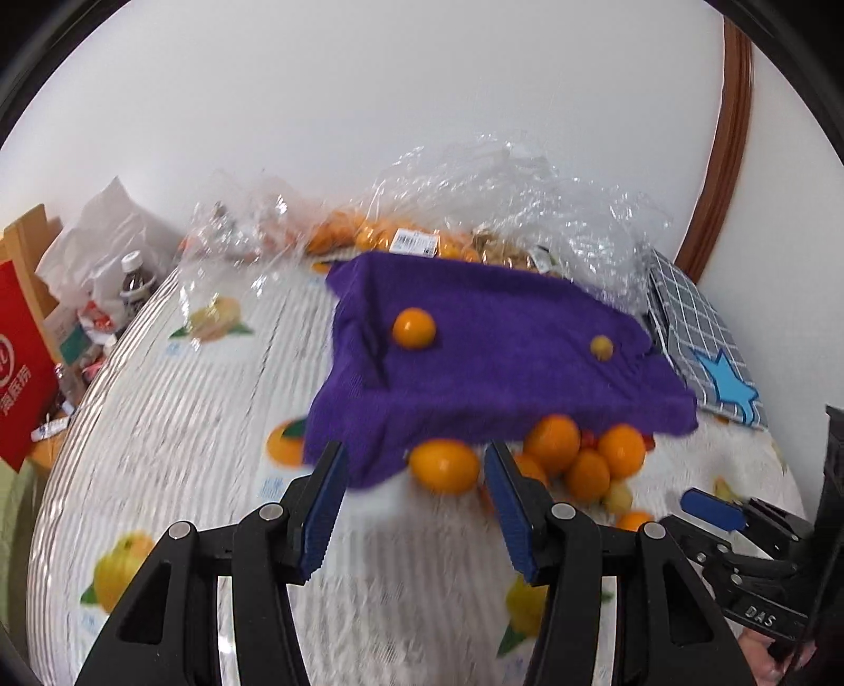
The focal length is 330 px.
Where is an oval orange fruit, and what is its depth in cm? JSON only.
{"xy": [443, 465], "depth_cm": 17.7}
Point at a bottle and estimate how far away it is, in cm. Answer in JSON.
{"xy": [145, 279], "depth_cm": 31.0}
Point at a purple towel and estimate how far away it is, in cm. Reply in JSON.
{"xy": [508, 358], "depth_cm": 29.0}
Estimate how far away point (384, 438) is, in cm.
18.8
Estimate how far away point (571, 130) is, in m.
0.39
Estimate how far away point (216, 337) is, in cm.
25.2
